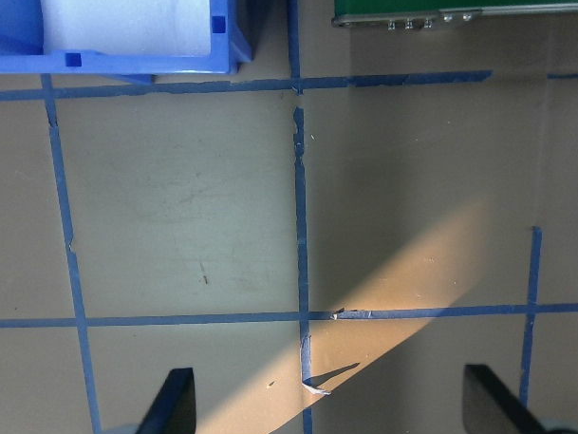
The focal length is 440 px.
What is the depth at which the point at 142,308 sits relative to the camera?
474 millimetres

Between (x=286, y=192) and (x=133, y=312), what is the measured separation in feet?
0.694

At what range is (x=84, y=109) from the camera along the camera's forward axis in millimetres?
429

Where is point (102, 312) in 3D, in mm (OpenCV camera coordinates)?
(-202, 104, 476)

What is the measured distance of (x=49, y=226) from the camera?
1.495 feet

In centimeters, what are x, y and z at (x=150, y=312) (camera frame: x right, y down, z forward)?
(-14.9, 10.3, 47.5)

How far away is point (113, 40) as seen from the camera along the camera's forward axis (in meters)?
0.392

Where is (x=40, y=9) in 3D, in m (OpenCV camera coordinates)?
(-0.223, -0.186, 0.395)

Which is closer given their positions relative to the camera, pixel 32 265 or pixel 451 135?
pixel 451 135

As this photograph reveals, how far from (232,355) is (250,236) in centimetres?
13.7

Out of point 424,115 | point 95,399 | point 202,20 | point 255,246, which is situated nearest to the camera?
point 202,20

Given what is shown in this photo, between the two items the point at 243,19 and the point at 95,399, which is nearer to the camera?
the point at 243,19

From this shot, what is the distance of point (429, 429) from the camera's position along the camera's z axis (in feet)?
1.642

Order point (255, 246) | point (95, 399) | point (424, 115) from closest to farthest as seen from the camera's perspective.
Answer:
point (424, 115) < point (255, 246) < point (95, 399)

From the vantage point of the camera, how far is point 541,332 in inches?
18.60

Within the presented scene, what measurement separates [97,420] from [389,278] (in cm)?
37.0

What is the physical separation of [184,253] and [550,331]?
1.314 feet

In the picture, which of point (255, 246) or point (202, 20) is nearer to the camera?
point (202, 20)

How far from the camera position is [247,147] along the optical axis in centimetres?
43.5

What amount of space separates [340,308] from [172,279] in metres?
0.181

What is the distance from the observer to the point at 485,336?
47.5 centimetres

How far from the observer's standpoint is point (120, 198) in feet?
1.471

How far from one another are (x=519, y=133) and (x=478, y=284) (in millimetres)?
158
